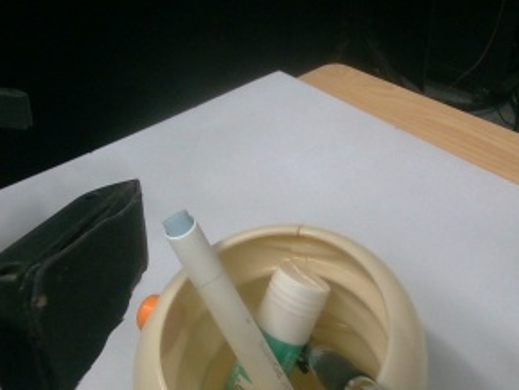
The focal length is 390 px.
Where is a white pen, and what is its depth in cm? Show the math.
Pixel: (196, 254)
Endpoints: (212, 313), (240, 297)
Span in the image = sqrt((240 - 212)**2 + (313 - 297)**2) = 32 px
Physical span ~ 1.2 cm
Distance from the camera = focal length * physical span / span in the image = 390 * 1.2 / 32 = 14.6 cm
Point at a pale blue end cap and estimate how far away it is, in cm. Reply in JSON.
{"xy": [178, 223], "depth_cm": 14.3}
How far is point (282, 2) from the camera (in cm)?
106.6
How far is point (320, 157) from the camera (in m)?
0.36
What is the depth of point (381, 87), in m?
0.50
